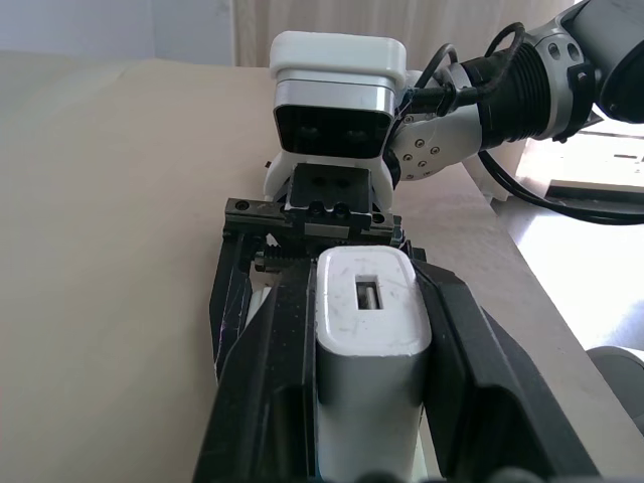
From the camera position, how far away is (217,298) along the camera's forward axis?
16.0 centimetres

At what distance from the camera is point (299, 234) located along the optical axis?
6.82 inches

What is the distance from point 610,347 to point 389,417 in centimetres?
33.8

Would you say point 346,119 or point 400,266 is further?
point 346,119

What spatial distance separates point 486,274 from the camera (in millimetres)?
241

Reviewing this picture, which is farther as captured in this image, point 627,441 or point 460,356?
point 627,441

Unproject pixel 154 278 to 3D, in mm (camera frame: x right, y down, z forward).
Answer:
(-91, 20, 217)

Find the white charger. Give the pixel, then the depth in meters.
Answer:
(364, 333), 0.074 meters

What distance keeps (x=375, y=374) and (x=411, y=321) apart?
12 millimetres

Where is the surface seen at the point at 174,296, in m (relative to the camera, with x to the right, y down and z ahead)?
(-0.076, 0.028, 0.207)

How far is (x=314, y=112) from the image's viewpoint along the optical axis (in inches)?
5.49

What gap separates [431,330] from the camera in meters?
0.074

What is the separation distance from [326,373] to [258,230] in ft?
0.355

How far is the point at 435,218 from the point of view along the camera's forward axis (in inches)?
11.35

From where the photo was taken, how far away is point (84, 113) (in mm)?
415

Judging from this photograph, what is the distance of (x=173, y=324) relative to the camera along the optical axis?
192mm

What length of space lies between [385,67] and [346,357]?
0.102 metres

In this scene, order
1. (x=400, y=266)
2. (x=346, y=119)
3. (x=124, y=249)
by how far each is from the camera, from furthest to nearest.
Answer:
(x=124, y=249) > (x=346, y=119) > (x=400, y=266)
